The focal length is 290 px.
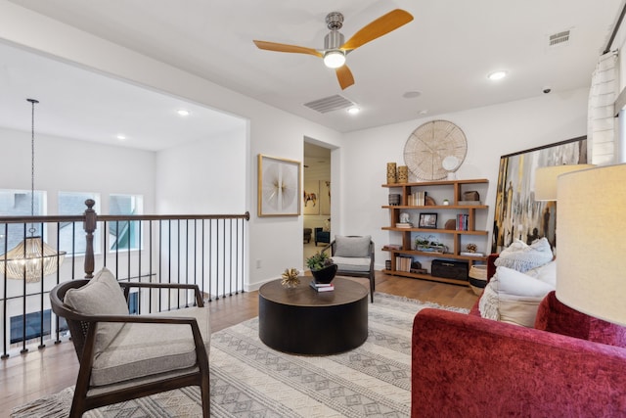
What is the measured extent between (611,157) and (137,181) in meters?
8.09

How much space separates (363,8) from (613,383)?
2532mm

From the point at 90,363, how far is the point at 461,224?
4.56 meters

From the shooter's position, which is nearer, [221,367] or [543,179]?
[221,367]

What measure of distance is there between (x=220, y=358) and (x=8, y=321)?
240 inches

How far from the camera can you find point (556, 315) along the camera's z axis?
3.66 feet

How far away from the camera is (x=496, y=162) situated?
14.1 ft

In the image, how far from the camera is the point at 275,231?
14.4 feet

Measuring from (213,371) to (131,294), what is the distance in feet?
19.2

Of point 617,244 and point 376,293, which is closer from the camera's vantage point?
point 617,244

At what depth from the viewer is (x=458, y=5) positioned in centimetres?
220

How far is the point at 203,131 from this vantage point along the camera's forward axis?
17.9ft

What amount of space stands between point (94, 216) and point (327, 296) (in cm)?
209

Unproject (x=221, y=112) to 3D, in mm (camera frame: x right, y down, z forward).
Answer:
(-1189, -1259, 3721)

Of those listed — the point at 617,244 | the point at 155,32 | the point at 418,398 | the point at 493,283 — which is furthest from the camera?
the point at 155,32

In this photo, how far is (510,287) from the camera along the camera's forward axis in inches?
58.9

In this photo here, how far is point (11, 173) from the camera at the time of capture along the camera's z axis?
509 centimetres

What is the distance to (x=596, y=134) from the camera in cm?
272

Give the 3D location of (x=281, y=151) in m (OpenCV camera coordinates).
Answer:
(-0.50, -0.90, 4.48)

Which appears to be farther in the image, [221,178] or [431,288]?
[221,178]

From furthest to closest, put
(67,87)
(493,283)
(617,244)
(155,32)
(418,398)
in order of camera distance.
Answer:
(67,87), (155,32), (493,283), (418,398), (617,244)

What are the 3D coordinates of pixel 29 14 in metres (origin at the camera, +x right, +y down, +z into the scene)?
(-2.21, -1.52, 2.23)

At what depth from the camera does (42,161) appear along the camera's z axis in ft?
17.9
